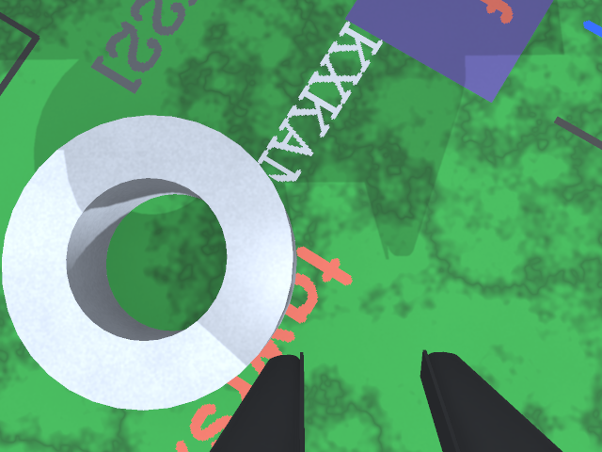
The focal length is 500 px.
> depth of pixel (x=275, y=214)
Use m. Roughly is fine. Just the number.
0.10
> Is the separation between pixel (x=133, y=438) and the camera under 0.05 metres? (yes/no)
No
> what is distance of pixel (x=435, y=137) to the camera
Use m. Roughly is fine. Just the number.
0.12
> How far are pixel (x=133, y=438) and pixel (x=222, y=95) from each other in m? Roughly is fine. Just the number.
0.08
> What's the distance to pixel (x=462, y=99) from the camera position in m? Roughly is fine. Just the number.
0.12
> Estimate the true distance between pixel (x=275, y=214) and pixel (x=435, y=137). Use m. Roughly is fine. Just the number.
0.05
> What's the distance between pixel (x=462, y=99) and pixel (x=122, y=92) in m? Roughly is fine. Just the number.
0.08
